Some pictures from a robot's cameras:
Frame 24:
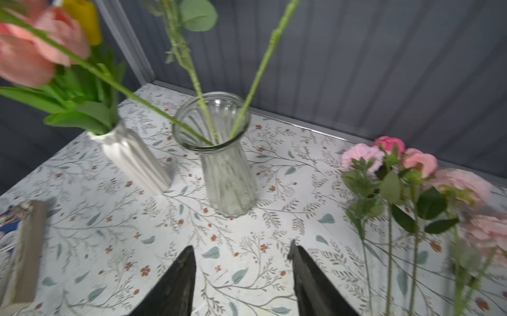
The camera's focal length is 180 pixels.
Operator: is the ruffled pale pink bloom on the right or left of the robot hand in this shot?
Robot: right
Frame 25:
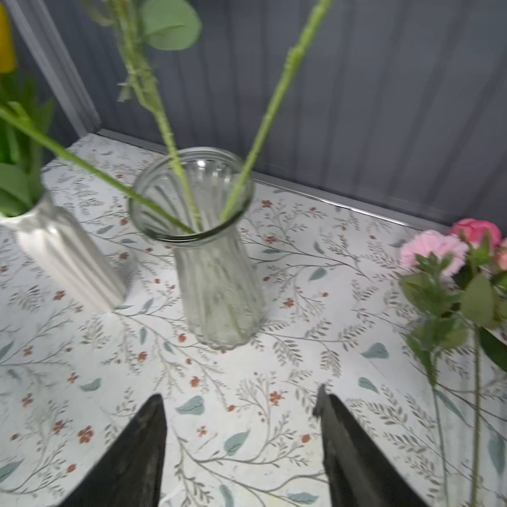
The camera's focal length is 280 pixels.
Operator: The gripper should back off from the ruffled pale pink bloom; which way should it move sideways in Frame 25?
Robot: left
